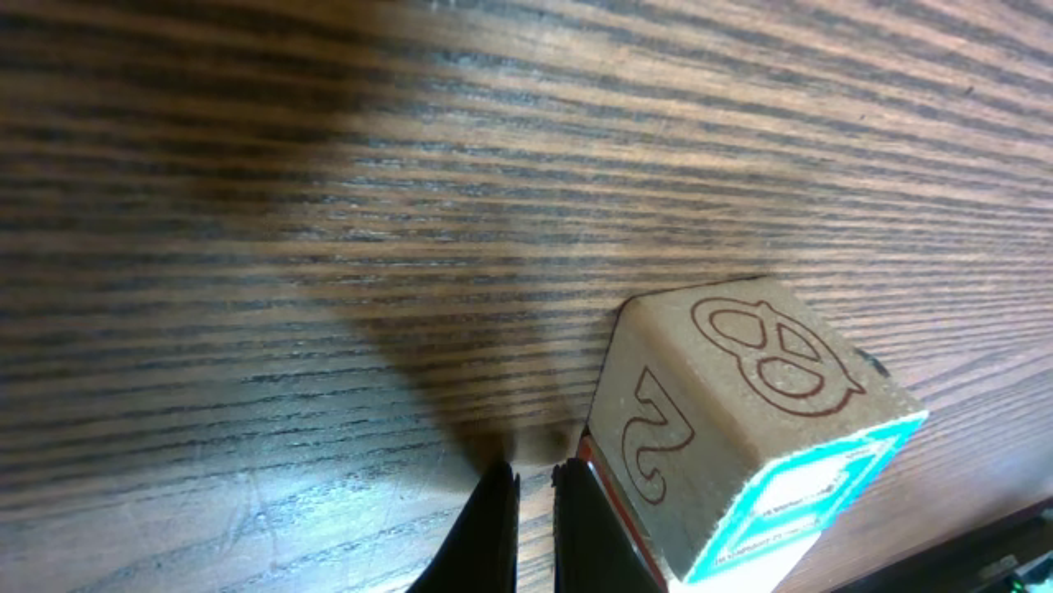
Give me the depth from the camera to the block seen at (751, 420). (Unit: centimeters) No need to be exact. 6 cm
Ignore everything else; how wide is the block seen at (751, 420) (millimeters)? 45 mm
